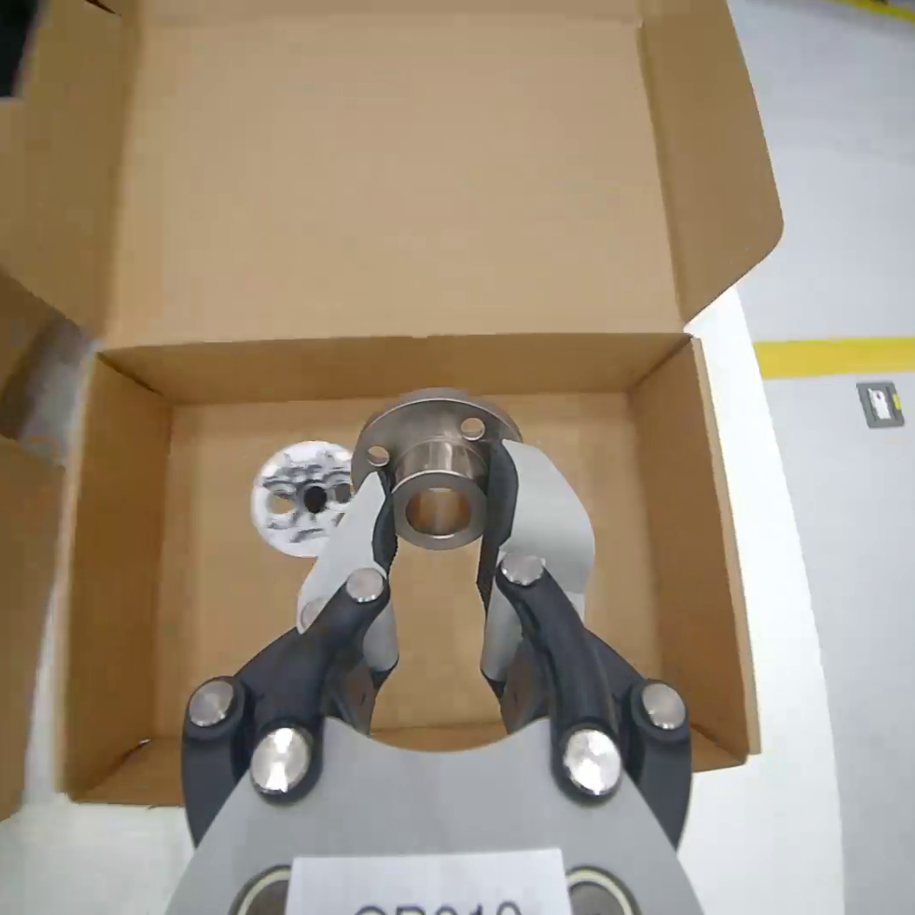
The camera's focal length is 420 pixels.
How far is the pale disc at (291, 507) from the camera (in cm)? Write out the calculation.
Physical size ≈ 5.6 cm
Endpoints: (271, 546), (328, 442)
Apparent size = √((328 - 271)² + (546 - 442)²) = 119 px
Depth = focal length × physical size / apparent size = 420 × 5.6 / 119 = 19.8 cm
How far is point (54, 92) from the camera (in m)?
0.177
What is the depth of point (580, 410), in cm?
27.8
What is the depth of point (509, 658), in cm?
8.5
